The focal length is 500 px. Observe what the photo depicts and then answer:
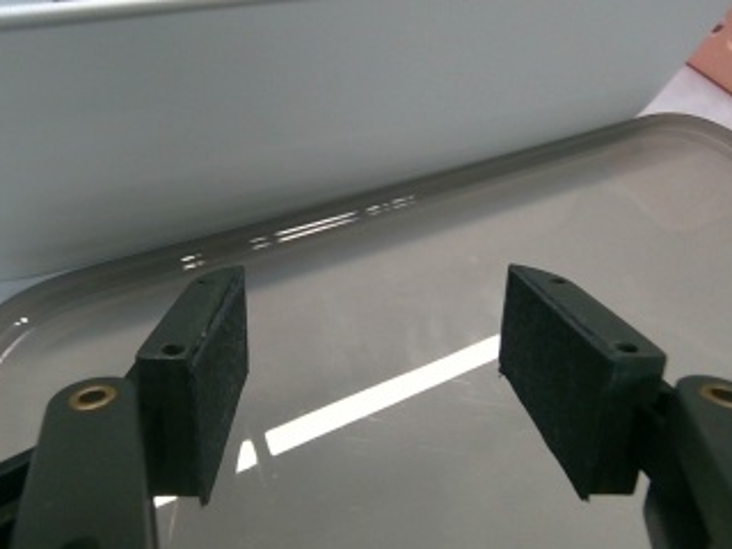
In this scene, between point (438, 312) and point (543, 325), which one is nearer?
point (543, 325)

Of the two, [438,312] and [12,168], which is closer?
[12,168]

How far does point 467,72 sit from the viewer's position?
0.482ft

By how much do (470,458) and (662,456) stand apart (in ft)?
0.224

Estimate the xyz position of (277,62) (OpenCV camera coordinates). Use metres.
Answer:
(-0.020, -0.048, 0.112)

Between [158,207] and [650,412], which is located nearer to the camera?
[650,412]

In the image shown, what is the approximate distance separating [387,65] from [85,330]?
10.7 centimetres

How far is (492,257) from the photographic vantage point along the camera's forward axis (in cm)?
17.3

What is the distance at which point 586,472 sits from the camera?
2.97 inches

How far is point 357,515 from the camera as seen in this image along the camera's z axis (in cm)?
11.6

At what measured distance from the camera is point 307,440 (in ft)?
0.407

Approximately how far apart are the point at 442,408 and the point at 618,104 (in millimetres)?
154

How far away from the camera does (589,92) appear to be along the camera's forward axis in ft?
0.631

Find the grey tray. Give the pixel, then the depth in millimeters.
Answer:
(710, 229), 203 millimeters

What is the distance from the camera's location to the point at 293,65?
115mm

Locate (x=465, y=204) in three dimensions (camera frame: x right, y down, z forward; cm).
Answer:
(3.6, -2.6, 18.6)

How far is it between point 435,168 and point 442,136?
17 mm

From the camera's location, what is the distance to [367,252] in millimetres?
163
